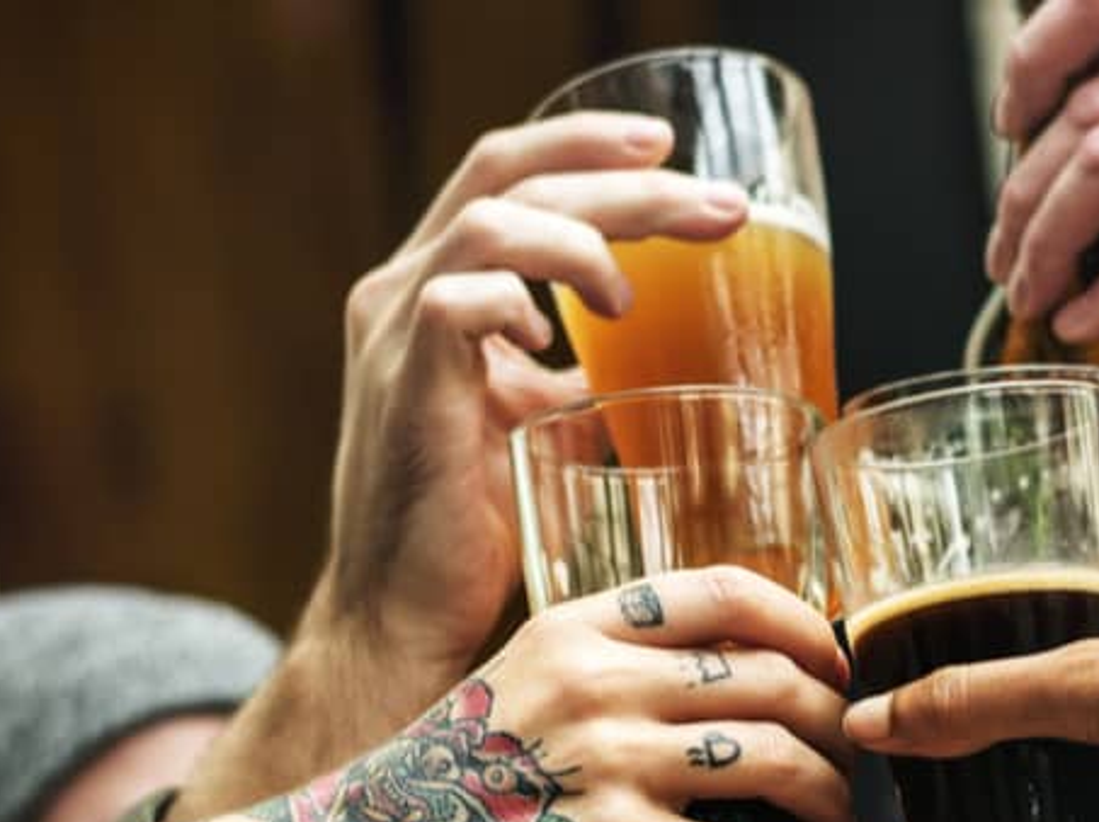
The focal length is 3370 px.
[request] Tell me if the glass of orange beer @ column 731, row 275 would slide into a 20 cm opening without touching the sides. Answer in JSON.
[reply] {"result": true}
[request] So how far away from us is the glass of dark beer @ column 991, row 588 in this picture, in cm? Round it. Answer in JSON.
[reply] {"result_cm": 80}
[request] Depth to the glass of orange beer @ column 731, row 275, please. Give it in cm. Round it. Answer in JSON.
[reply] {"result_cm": 92}
